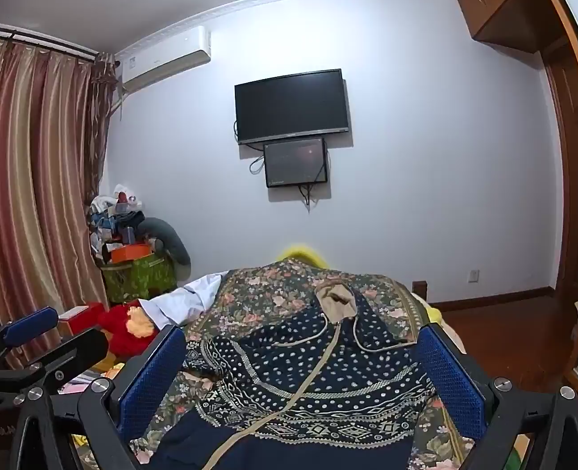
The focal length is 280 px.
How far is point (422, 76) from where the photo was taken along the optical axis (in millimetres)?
1502

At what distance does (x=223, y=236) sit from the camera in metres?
1.978

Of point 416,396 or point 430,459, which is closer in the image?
point 430,459

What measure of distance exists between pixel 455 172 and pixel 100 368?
2173mm

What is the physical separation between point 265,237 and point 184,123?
108.2 cm

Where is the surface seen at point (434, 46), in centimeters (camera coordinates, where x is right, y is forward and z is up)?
(102.3, 142.7, 138.1)

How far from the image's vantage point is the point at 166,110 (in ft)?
6.205

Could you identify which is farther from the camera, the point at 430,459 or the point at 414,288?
the point at 414,288

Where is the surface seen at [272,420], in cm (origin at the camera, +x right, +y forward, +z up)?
(-3.0, 36.3, -29.2)

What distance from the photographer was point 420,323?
0.665 metres

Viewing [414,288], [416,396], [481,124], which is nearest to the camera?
[416,396]

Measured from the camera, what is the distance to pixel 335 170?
174.8 centimetres

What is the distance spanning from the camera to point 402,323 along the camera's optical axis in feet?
2.231

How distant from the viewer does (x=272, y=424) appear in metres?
0.348

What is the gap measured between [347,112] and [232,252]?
4.168 feet

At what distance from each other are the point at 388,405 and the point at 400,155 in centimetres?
160.8

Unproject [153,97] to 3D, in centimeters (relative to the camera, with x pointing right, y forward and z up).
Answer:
(-114.3, 189.6, 115.6)

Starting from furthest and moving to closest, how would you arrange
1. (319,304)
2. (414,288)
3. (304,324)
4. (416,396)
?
(414,288), (319,304), (304,324), (416,396)

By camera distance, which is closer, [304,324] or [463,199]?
[304,324]

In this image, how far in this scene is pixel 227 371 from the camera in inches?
22.97

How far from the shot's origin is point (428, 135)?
158.0cm

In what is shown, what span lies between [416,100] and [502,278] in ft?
4.847

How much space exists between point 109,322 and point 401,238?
1.714 metres
